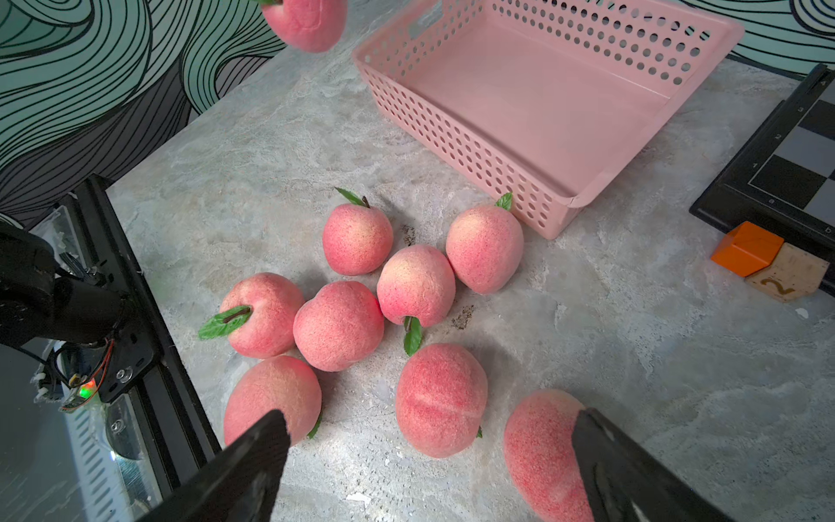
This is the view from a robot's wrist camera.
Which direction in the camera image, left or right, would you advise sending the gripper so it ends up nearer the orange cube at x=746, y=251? right
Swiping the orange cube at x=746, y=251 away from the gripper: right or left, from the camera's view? right
